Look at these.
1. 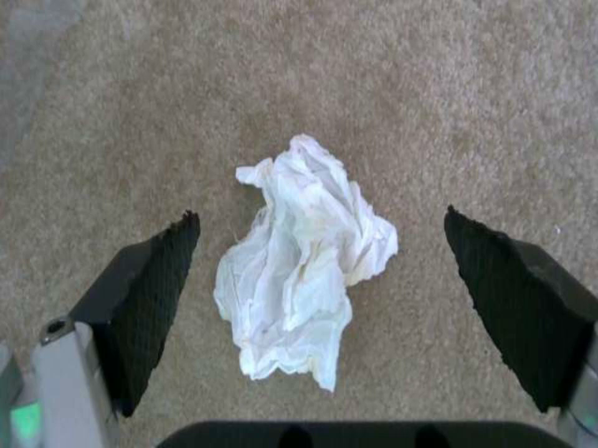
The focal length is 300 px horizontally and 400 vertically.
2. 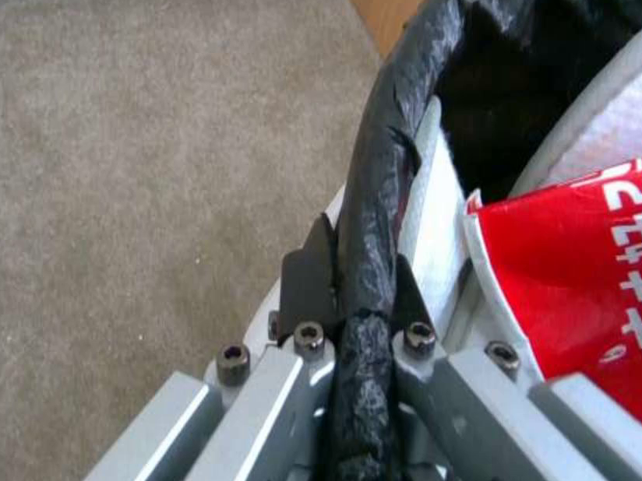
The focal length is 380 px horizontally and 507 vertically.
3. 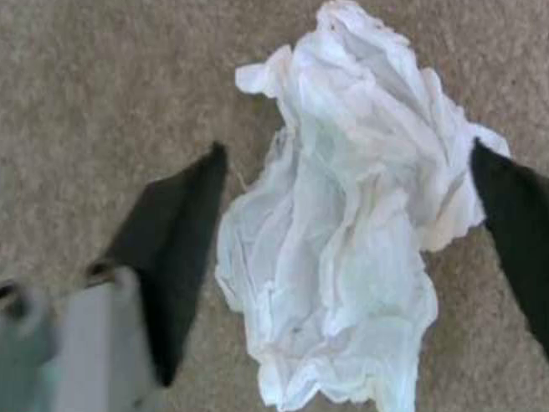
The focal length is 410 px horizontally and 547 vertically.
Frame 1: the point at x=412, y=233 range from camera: 18.1 centimetres
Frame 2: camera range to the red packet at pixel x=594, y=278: 14.3 centimetres
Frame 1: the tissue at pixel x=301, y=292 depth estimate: 15.9 centimetres
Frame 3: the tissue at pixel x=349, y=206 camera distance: 13.3 centimetres
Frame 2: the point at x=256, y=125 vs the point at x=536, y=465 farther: the point at x=256, y=125
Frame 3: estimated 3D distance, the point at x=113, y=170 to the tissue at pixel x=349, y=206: 11.5 centimetres
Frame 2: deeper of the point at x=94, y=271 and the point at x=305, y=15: the point at x=305, y=15
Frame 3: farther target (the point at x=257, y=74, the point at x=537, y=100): the point at x=257, y=74
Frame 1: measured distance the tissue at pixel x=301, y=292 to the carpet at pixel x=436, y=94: 12.7 centimetres
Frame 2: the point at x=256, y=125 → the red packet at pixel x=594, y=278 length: 51.3 centimetres
